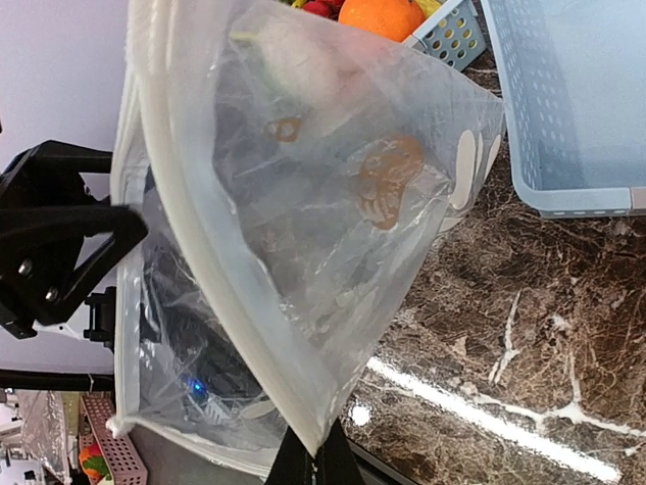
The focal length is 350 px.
The camera sees pixel (x=610, y=167) at a depth of 7 inches.
The image puts pixel (x=585, y=355) at a depth of 7 inches.
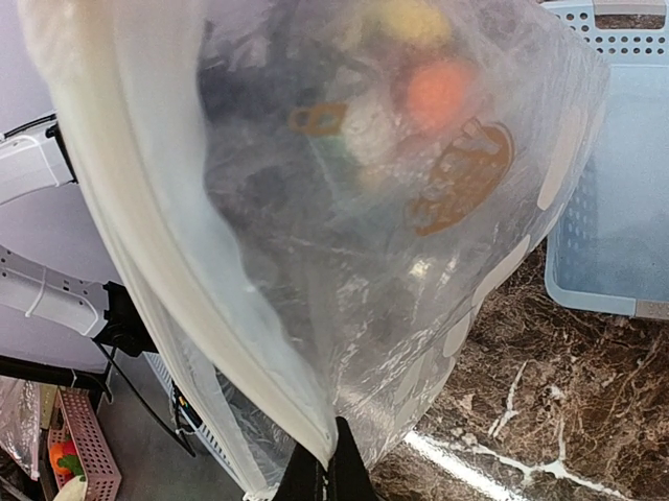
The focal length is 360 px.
The camera sees pixel (x=214, y=453) at a depth of 16 inches.
The image puts pixel (x=46, y=414) at a depth of 24 inches.
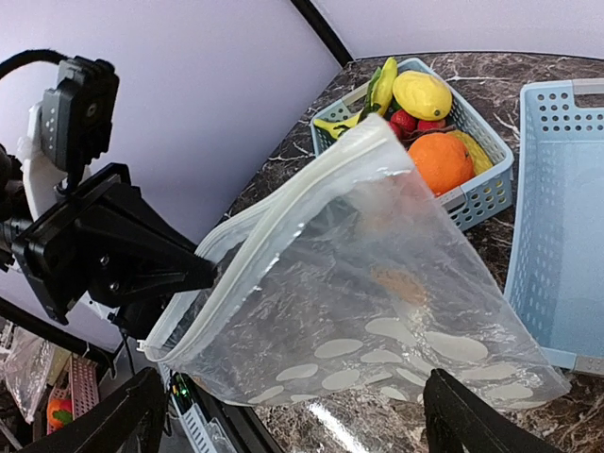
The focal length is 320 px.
The camera sees pixel (x=405, y=105) at a depth of 15 inches.
The image puts pixel (x=123, y=433) at a depth of 3 inches.
